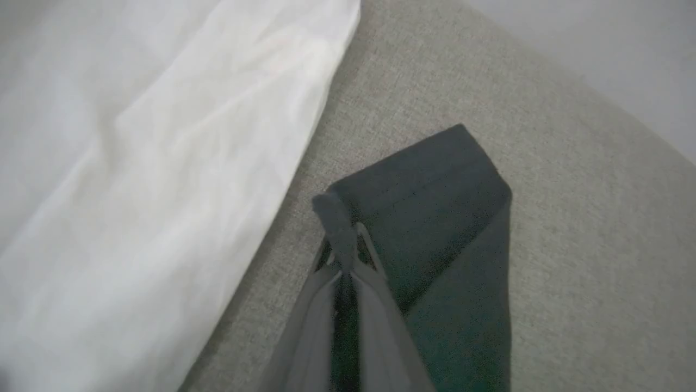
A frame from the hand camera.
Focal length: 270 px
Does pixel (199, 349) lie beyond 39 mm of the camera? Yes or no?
yes

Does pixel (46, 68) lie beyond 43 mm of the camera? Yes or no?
yes

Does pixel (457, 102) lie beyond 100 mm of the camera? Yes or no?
yes

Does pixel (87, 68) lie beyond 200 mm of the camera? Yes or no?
no

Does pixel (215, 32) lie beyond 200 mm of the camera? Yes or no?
no

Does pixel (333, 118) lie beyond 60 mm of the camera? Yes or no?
yes

